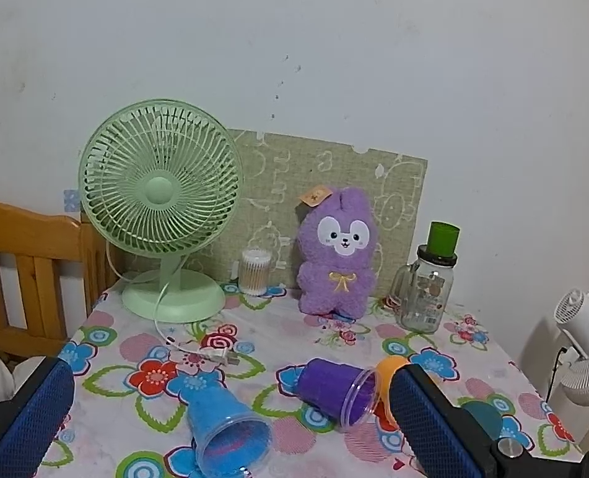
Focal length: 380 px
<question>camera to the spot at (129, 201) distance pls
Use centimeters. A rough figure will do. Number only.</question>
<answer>44</answer>
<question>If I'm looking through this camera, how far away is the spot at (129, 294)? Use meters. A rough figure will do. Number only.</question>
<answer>0.57</answer>
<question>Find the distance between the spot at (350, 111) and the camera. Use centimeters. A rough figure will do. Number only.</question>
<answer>65</answer>
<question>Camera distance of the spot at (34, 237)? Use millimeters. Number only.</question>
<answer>608</answer>
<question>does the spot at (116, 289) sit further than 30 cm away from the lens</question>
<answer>yes</answer>
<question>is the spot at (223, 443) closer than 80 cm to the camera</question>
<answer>yes</answer>
